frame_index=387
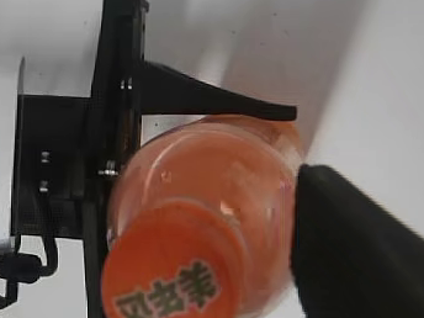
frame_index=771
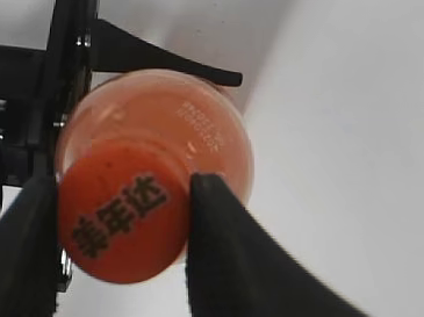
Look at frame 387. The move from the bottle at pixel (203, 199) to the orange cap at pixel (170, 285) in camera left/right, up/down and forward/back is 0.9 centimetres left, 1.3 centimetres down and 2.4 centimetres back.
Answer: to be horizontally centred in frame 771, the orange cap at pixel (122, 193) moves right.
